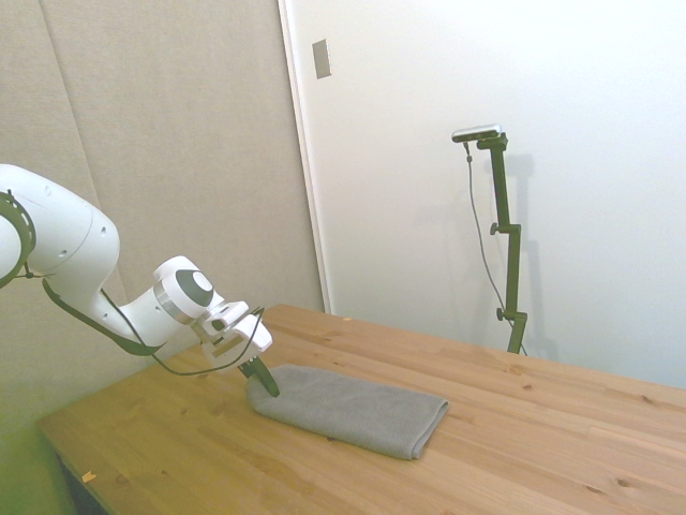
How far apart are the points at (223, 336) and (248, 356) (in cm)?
6.3
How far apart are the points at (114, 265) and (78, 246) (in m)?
0.068
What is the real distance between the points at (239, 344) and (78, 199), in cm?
40.5
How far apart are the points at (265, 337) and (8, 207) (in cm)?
48.6
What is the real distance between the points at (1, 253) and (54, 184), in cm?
16.1
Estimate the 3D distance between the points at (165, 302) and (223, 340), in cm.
16.0
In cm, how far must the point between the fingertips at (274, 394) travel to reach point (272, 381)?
3.2
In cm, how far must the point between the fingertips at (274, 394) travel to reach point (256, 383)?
4.5
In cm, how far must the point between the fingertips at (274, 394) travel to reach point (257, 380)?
4.7
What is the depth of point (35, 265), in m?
0.530
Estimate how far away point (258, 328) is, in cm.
82.2
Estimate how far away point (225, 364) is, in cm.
90.3
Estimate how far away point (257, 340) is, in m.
0.809
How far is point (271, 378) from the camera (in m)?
0.884
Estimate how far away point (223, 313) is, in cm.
82.6
